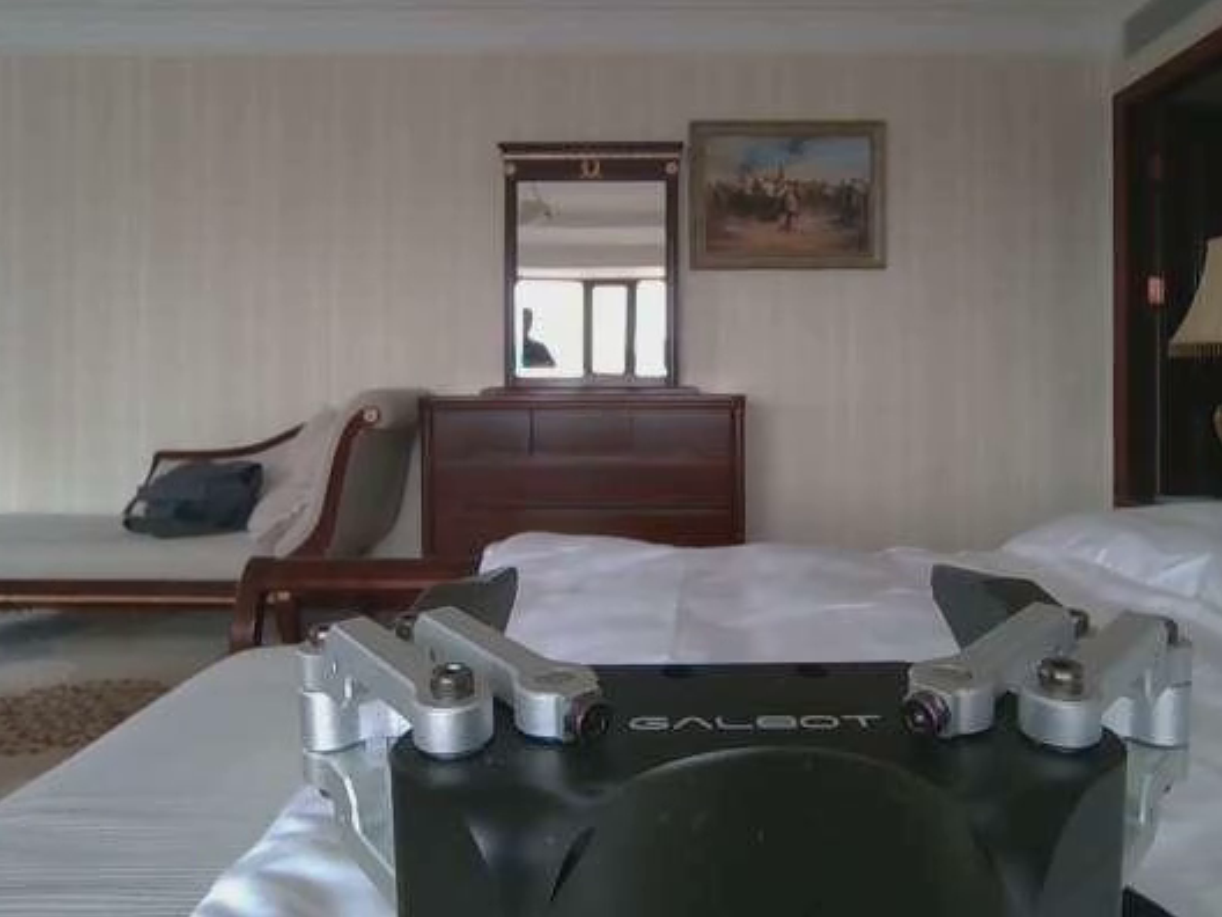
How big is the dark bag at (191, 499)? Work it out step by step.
Actual size ~ 41.8 cm
Edge pixels: (135, 499), (255, 499)
Size in the image = 255 - 135 = 120 px
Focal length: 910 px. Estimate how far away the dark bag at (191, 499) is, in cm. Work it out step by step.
Depth = focal length * actual size / size in the image = 910 * 41.8 / 120 = 317.0 cm
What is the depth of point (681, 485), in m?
3.245
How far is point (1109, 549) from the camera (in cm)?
155.9
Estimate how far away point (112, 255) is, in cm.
368.2
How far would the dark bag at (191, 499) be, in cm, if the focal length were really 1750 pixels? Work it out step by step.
Depth = focal length * actual size / size in the image = 1750 * 41.8 / 120 = 609.6 cm
